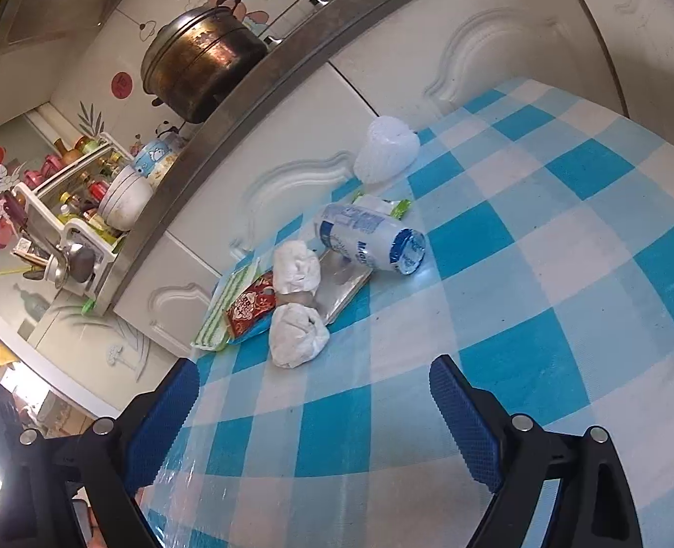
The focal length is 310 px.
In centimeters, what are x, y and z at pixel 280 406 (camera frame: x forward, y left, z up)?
(21.6, 4.2, -10.1)

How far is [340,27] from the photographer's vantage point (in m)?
0.280

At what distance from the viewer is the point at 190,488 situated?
0.208m

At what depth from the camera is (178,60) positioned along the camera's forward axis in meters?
0.429

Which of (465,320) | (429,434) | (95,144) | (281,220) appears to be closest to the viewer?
(429,434)

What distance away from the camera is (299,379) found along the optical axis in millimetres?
225

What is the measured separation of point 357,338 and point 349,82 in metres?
0.329

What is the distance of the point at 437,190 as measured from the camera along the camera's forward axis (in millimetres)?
264

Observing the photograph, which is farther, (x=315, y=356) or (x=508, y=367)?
(x=315, y=356)

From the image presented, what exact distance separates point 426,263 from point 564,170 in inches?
5.15

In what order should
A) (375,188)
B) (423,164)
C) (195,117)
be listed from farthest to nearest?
(195,117) > (375,188) > (423,164)

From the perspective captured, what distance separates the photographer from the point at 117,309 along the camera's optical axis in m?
0.689

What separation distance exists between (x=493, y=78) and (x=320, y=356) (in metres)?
0.412

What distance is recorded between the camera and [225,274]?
0.554 m

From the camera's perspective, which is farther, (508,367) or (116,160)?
(116,160)

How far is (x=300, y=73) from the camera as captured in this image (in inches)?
13.18

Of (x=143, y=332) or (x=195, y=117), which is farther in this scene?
(x=143, y=332)

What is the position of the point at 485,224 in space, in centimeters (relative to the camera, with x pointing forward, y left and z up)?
(19.8, -10.5, 3.5)

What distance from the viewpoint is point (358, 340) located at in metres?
0.211

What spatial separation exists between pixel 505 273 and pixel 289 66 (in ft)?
1.095

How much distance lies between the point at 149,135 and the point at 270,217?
2.608 ft

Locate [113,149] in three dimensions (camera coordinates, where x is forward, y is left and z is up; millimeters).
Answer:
(737, 713, 409)

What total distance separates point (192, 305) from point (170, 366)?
0.370 m
